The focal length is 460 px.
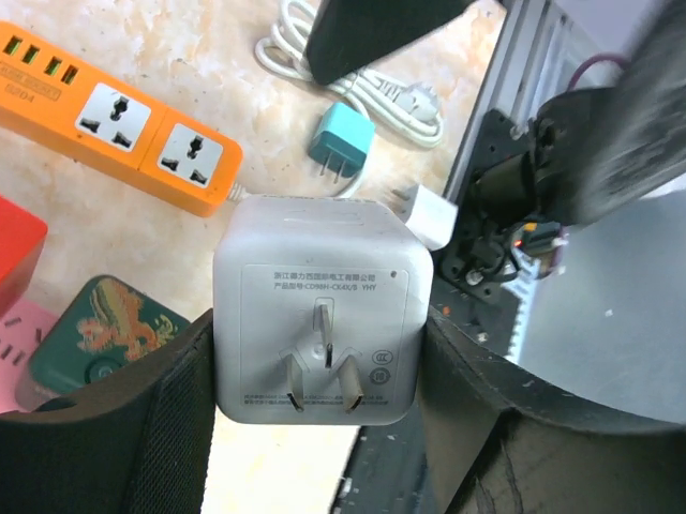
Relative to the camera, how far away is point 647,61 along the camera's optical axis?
70 mm

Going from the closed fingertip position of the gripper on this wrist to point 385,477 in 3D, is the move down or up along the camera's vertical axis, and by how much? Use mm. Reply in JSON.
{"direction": "down", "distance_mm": 147}

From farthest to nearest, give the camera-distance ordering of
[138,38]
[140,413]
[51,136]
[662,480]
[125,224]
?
[138,38] > [125,224] > [51,136] > [140,413] > [662,480]

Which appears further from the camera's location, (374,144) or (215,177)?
(374,144)

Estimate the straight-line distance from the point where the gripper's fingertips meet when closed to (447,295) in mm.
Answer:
280

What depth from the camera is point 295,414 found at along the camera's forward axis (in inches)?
5.04

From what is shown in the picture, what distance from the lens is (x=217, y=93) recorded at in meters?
0.34

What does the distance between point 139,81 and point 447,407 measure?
1.009ft

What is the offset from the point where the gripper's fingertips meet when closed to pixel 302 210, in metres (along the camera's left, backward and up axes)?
(0.005, 0.011, 0.033)

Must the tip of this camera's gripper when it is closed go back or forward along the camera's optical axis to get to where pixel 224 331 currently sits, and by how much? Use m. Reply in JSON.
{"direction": "back", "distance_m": 0.031}

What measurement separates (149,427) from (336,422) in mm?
66

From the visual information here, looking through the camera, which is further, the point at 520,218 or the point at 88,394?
the point at 520,218

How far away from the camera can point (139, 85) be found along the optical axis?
1.033 ft

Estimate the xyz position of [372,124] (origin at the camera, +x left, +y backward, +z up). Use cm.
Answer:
(-2.3, -37.8, 10.7)

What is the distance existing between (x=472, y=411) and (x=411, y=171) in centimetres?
34.8

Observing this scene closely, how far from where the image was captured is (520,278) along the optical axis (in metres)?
0.46

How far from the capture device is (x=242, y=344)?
0.12 meters

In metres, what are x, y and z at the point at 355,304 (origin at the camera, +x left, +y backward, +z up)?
(-0.003, -0.119, -0.012)

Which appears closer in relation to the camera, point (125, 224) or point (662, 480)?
point (662, 480)

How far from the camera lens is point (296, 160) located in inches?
14.39

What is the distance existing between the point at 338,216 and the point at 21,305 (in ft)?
0.64

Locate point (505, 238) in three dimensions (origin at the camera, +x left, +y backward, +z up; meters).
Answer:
(-0.152, -0.441, 0.018)

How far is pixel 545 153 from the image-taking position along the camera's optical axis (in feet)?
1.14

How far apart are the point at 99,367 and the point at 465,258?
1.038 ft

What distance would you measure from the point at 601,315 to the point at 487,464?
0.49m

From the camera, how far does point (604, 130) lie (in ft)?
0.24

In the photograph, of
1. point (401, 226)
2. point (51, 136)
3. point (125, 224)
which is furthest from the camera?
point (125, 224)
